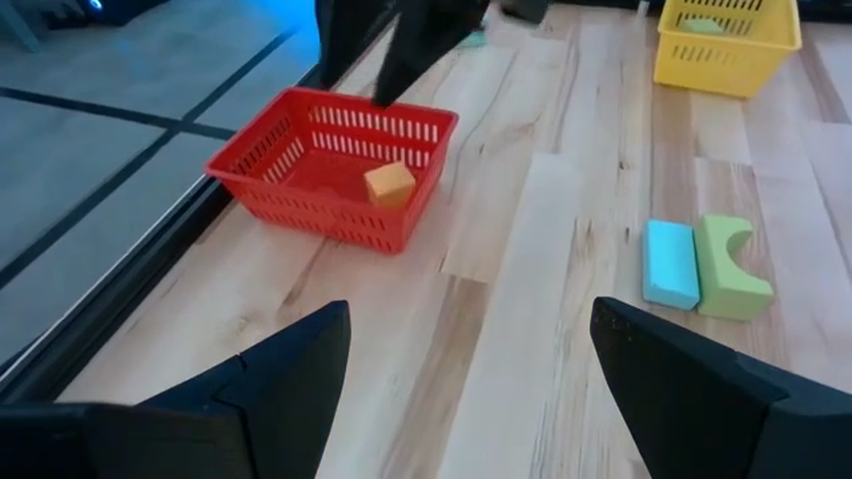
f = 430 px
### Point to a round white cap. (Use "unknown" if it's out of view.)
unknown

### Give me the side offset to the red bin at (285, 201), measured from the fingertips. Measure in centimeters. Round it. Just the number. Use signs: + is right. (Use "unknown" if it's out of view.)
-11

